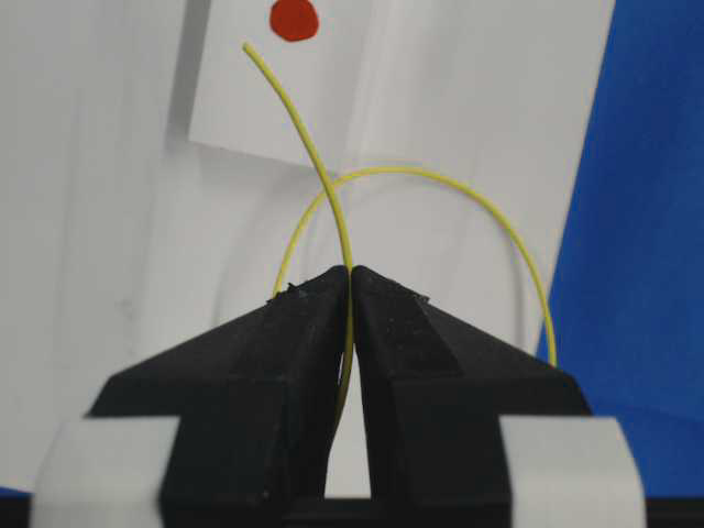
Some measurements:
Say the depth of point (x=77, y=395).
It's roughly 26.8 cm from the lens.
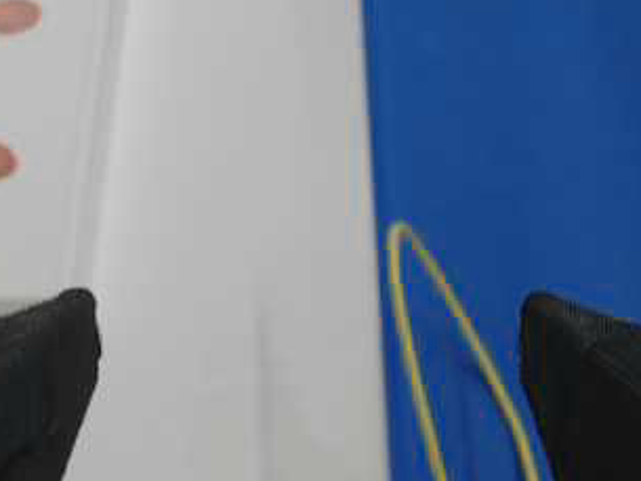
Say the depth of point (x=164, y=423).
It's roughly 33.8 cm from the lens.
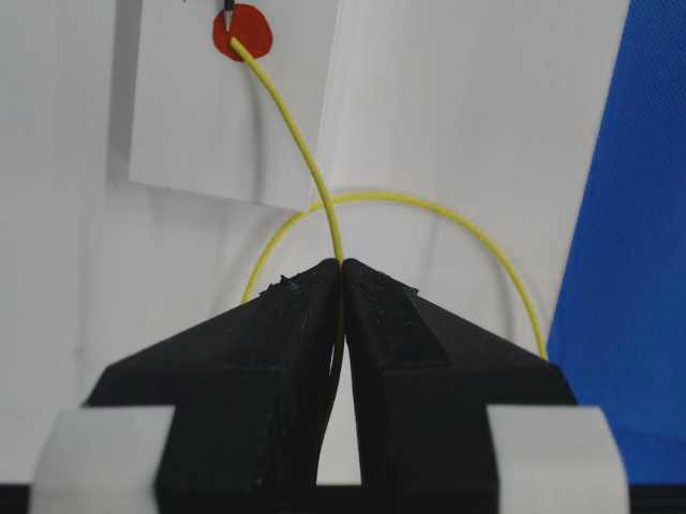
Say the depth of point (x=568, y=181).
It's roughly 21.8 cm from the lens.
